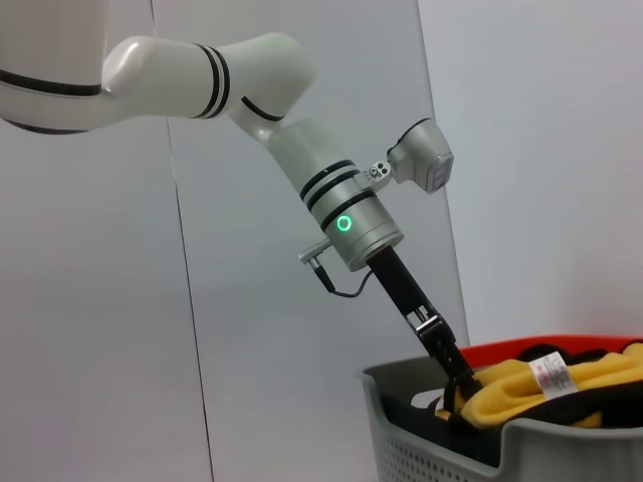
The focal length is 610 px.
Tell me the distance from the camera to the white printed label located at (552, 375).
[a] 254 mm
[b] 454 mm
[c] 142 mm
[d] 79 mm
b
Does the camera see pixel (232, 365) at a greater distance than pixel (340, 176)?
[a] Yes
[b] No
a
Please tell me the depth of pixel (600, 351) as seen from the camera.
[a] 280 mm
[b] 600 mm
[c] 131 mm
b
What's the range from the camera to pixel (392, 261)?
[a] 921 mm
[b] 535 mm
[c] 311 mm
b
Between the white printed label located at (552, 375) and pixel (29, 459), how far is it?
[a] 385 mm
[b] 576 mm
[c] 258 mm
b
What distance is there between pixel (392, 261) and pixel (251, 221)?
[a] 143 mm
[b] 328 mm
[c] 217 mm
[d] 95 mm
b
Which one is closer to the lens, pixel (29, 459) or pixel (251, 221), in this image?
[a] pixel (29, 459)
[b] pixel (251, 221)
a
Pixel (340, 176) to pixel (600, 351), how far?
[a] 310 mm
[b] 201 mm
a
